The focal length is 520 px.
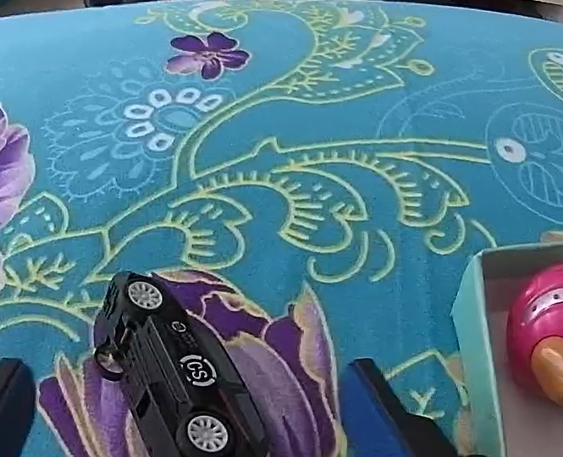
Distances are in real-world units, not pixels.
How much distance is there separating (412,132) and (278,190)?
0.226 feet

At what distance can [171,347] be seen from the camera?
128mm

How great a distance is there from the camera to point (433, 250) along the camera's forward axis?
18.3 cm

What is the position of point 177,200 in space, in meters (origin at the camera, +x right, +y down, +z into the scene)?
(-0.040, -0.011, 0.196)

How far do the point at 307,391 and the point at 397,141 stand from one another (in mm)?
115

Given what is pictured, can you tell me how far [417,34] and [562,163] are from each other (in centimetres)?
11.3

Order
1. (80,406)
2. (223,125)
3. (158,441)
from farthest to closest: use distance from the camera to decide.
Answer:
(223,125), (80,406), (158,441)

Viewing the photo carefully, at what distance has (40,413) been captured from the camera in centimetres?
13.8

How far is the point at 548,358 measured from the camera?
12.3cm

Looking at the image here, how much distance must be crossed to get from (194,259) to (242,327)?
3.2 centimetres

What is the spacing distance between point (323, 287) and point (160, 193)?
0.074 metres

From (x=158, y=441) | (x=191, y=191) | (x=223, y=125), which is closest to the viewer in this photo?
(x=158, y=441)

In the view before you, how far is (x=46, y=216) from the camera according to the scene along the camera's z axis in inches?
7.47

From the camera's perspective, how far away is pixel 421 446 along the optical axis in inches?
3.36

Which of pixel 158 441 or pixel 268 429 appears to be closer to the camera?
pixel 158 441

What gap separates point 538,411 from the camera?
5.41 inches

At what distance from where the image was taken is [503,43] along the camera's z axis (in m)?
0.272

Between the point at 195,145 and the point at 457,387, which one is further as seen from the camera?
the point at 195,145

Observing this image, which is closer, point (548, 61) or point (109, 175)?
point (109, 175)

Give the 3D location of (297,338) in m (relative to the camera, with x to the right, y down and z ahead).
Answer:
(0.006, 0.034, 0.161)

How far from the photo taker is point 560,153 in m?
0.214

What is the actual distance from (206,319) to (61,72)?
0.178m

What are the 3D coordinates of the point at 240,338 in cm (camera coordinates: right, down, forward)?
(-1.3, 3.5, 16.1)
